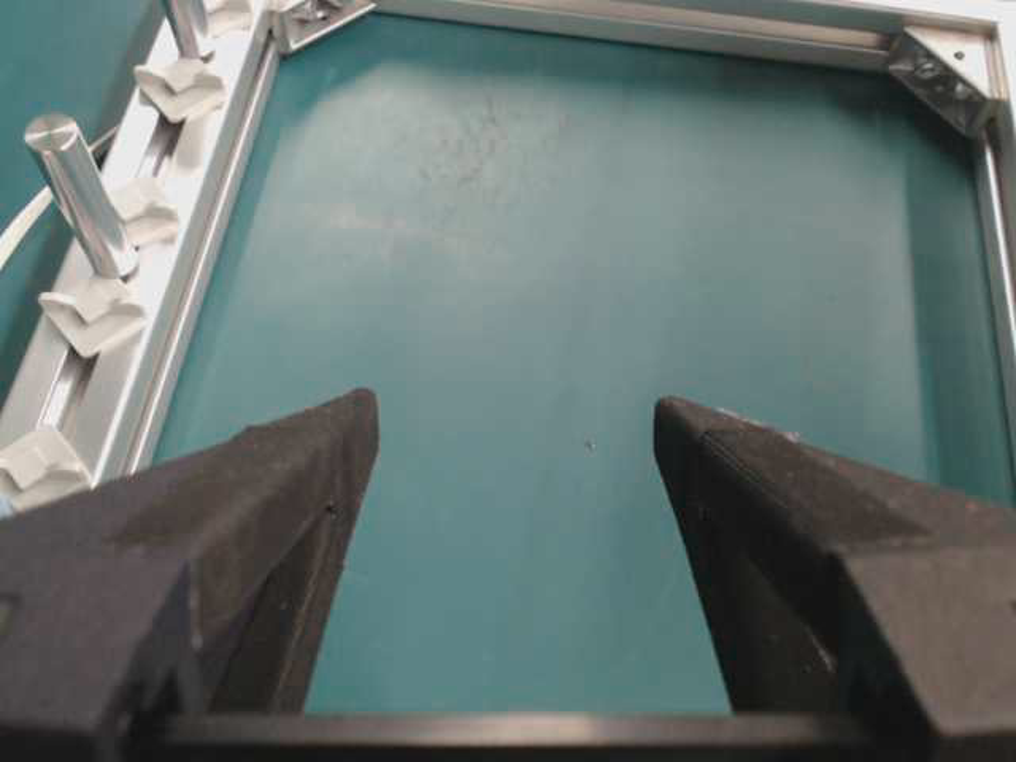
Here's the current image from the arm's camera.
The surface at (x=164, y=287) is 3.0 cm above the work surface.
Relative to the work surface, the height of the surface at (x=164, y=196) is 3.3 cm.
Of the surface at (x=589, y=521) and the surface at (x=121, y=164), the surface at (x=589, y=521) is lower.
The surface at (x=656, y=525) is 0.0 cm above the work surface.
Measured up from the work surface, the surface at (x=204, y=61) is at 3.1 cm.
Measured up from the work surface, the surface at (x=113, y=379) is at 3.1 cm.
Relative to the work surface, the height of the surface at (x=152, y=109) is 3.2 cm.
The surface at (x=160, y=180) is 2.7 cm above the work surface.
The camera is 26.3 cm above the work surface.
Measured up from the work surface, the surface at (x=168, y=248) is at 3.1 cm.
